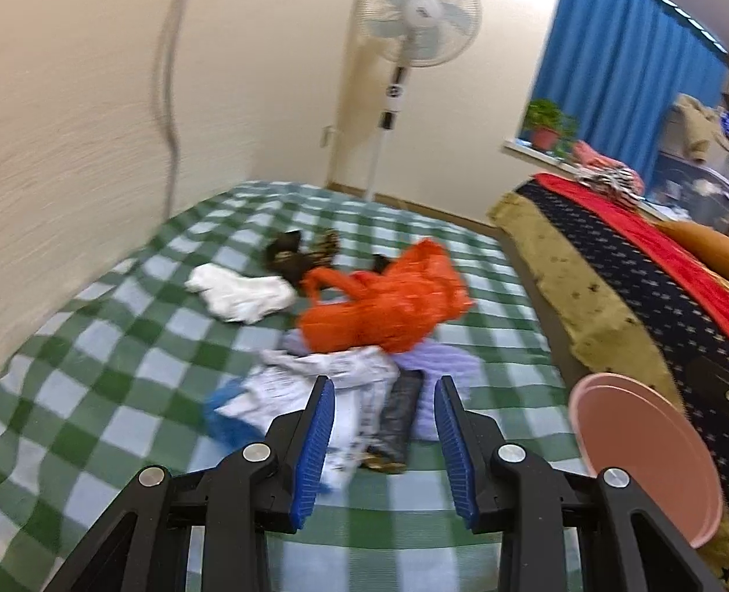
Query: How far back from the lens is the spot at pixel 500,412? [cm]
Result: I'd say 26.6 cm.
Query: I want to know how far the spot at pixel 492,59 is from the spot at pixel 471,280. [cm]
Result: Looks like 134.7 cm.
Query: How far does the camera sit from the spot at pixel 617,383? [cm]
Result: That's 35.8 cm.
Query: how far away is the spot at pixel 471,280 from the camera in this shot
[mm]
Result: It's roughly 452 mm from the lens.
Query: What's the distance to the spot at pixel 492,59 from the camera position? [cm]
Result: Approximately 124.1 cm.
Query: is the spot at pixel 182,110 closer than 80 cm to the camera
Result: Yep.
